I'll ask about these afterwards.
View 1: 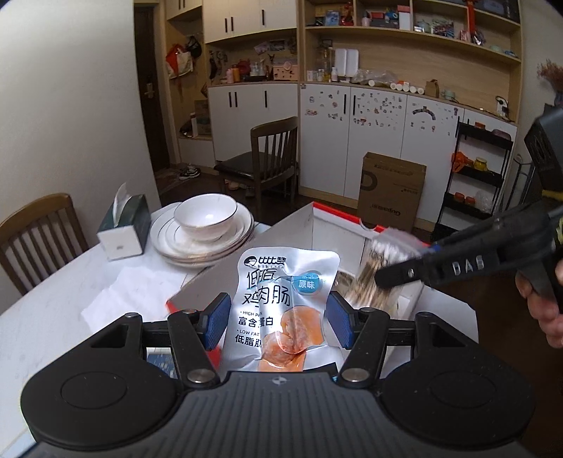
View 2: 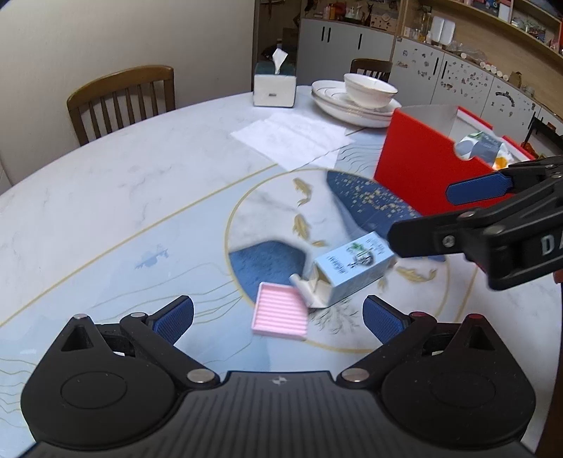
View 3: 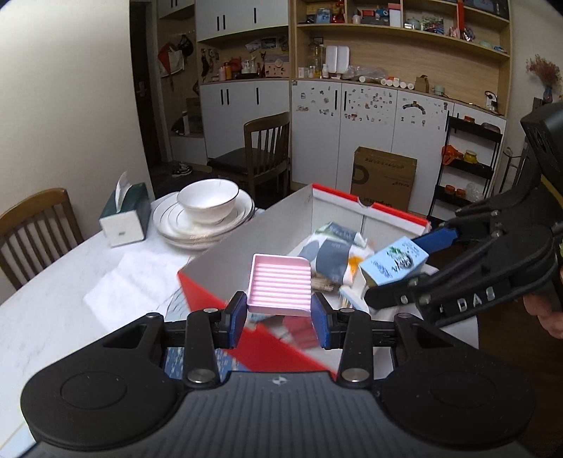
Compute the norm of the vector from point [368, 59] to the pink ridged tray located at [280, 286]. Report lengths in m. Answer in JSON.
{"answer_m": 2.17}
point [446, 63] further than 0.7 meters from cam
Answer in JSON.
{"answer": true}
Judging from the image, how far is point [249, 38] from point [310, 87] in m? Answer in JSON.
{"answer_m": 0.97}
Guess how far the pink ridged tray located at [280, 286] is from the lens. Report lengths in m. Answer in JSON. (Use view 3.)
{"answer_m": 0.18}
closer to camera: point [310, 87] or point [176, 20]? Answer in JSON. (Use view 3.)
{"answer": "point [310, 87]"}
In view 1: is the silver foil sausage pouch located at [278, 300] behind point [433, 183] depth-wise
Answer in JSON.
{"answer": false}
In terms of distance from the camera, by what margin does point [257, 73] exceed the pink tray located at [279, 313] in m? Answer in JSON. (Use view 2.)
{"answer_m": 0.26}
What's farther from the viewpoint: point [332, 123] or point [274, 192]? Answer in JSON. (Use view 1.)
{"answer": "point [274, 192]"}
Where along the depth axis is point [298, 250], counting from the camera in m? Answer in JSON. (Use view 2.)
{"answer_m": 0.25}
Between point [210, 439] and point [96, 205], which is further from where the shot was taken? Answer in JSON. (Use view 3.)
{"answer": "point [96, 205]"}
